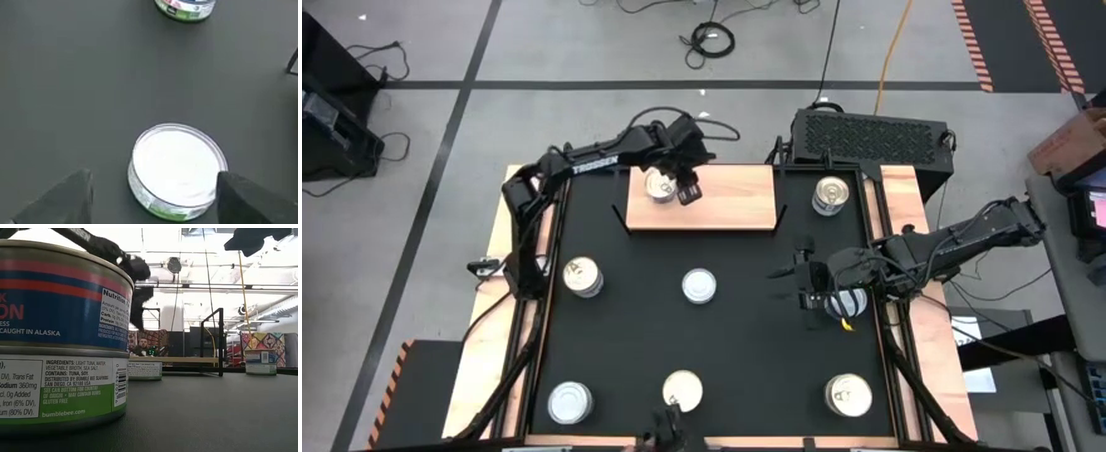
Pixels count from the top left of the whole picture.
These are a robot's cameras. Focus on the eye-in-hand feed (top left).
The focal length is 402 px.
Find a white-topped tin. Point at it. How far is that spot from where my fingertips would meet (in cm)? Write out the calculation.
Where the fingertips would meet: pixel (160, 185), depth ≈ 10.9 cm
White-topped tin: pixel (178, 171), depth ≈ 35.0 cm
Forward = object depth − fingertip depth = 35.0 − 10.9 = 24.1 cm
Right of the fingertips ≈ 3.9 cm
Down from the fingertips ≈ 2.9 cm
Straight-line distance = √(forward² + right² + down²) = √(24.1² + 3.9² + 2.9²) = 24.6 cm
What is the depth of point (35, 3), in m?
0.513
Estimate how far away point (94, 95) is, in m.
0.429
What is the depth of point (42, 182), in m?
0.355
